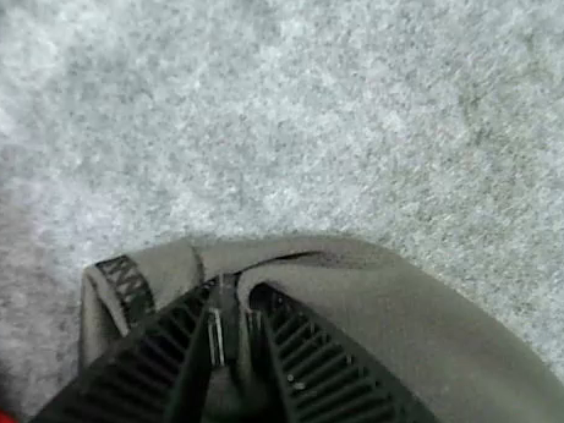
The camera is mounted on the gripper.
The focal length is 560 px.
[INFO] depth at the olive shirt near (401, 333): 130 millimetres.
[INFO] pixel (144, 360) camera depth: 97 millimetres.
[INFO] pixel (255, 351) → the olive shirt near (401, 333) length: 35 millimetres.
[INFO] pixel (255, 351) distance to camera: 119 millimetres.
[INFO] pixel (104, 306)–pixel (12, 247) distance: 22 millimetres.
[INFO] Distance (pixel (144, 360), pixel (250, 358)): 30 millimetres.
